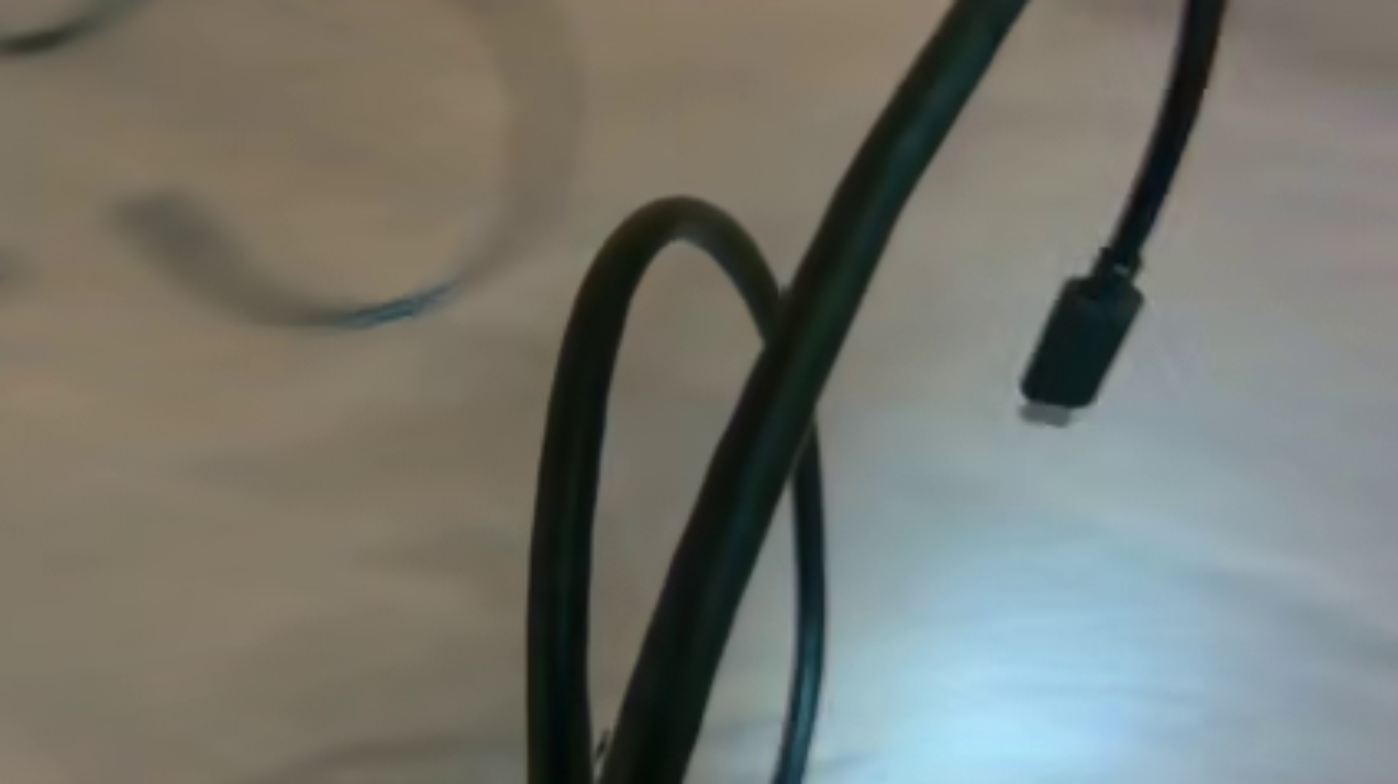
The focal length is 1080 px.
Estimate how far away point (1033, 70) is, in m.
0.34
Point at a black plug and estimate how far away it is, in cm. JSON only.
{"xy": [1102, 301], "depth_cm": 32.6}
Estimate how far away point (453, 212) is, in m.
0.36
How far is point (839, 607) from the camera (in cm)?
32.6
